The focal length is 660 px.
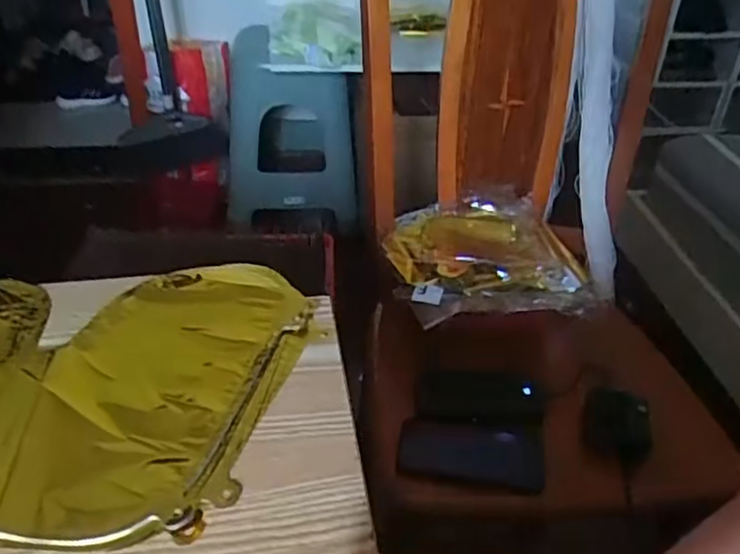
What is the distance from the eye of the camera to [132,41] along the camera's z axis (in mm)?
1843

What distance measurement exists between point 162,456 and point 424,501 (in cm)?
44.7

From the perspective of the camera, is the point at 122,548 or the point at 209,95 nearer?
the point at 122,548

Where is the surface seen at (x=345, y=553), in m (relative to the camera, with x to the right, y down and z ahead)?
(-0.012, 0.132, 0.313)

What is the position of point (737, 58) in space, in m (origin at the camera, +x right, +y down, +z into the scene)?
(1.274, -0.758, 2.309)

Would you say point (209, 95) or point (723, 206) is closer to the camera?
point (723, 206)

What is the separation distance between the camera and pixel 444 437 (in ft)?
2.624

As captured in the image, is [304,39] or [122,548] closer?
[122,548]

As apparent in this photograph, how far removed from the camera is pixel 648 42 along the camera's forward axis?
1003 mm

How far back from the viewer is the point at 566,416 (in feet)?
2.691

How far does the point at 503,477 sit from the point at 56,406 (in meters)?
0.534

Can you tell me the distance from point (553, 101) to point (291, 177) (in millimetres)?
1022

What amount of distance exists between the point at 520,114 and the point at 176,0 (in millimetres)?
1758

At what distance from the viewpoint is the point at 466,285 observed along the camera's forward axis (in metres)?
0.868

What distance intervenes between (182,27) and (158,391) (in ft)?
8.356

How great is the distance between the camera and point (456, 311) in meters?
0.849

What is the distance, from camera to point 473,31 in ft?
3.144

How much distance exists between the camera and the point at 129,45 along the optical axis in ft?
6.104

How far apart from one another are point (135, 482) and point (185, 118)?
1705mm

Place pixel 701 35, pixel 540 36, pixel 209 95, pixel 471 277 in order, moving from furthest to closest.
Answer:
pixel 701 35, pixel 209 95, pixel 540 36, pixel 471 277

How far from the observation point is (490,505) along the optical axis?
739 mm

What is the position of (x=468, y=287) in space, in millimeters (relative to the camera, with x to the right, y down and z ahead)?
(130, 13, 869)

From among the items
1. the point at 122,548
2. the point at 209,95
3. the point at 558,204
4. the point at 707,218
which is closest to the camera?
the point at 122,548
